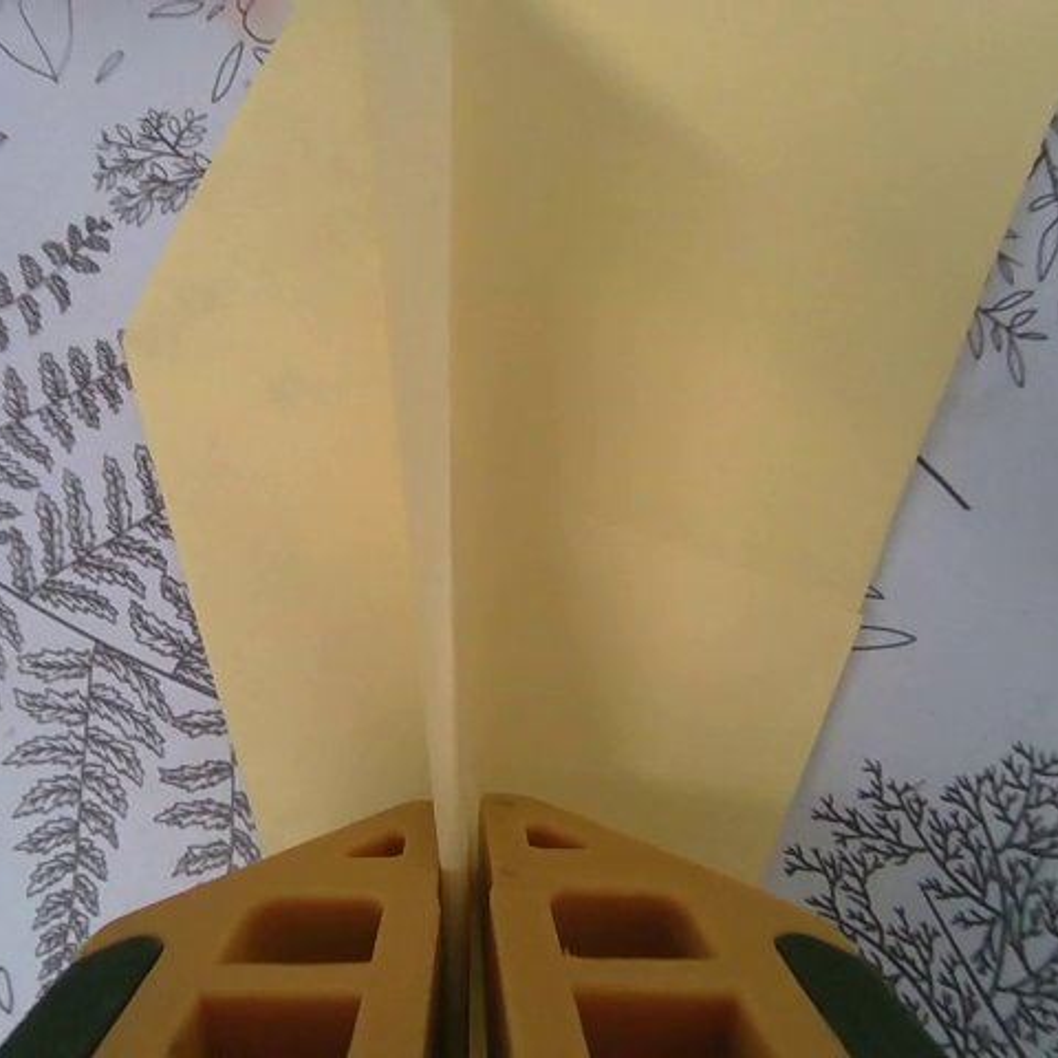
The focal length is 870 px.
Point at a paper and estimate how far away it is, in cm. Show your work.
Pixel: (715, 243)
Endpoints: (142, 391), (919, 438)
Apparent size = √((919 − 142)² + (438 − 391)²) = 778 px
Real size ≈ 9.5 cm
Depth = focal length × real size ÷ apparent size = 870 × 9.5 ÷ 778 = 10.6 cm
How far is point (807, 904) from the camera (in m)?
0.089
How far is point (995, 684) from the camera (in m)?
0.090
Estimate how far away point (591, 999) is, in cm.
5.8
